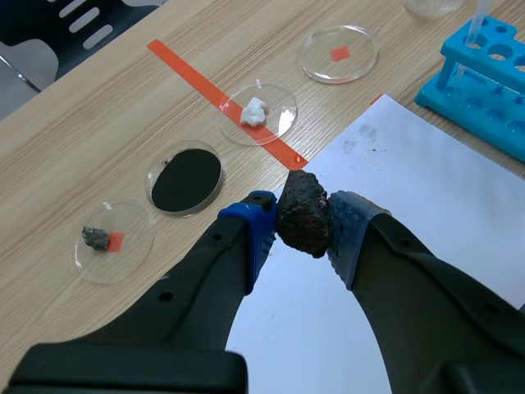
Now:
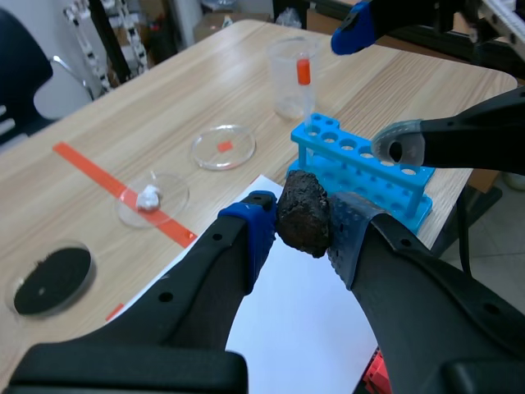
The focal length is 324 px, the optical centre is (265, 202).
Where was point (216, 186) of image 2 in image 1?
[329, 104]
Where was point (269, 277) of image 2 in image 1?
hidden
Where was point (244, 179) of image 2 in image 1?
[362, 97]
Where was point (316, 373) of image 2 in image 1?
hidden
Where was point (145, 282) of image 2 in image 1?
hidden
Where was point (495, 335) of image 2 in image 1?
on the gripper
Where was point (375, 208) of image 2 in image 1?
on the gripper
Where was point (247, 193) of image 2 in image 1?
[366, 115]
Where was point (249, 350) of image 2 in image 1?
hidden
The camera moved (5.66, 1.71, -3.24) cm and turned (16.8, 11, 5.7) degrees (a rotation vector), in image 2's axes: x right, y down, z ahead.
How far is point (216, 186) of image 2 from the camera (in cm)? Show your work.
Same point in image 1: (329, 104)
Lens distortion: small
Corrected for the turn = (329, 104) rotated by (-16.8, -11, -5.7) degrees = (259, 200)
Shift in x = 259 - 216 = 43 px
Pixels from centre = 259 - 265 = -6 px
Depth = (focal length · move right - pixels from centre · move ahead) / shift = (324 · 5.66 - (-6) · (-3.24)) / 43 = (1833.84 - 19.44) / 43 = 1814.4 / 43 = 42.2 cm
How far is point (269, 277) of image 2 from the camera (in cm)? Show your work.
Same point in image 1: hidden, so can't triangulate
Depth by eye ≈ 32.4 cm
